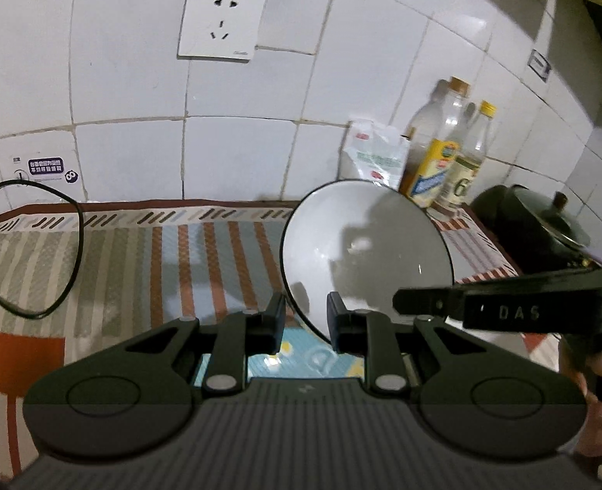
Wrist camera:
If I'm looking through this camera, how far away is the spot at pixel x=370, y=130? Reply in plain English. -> The distance between the lens and the spot at pixel x=370, y=130 is 0.404 m.
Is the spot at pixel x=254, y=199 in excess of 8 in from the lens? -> yep
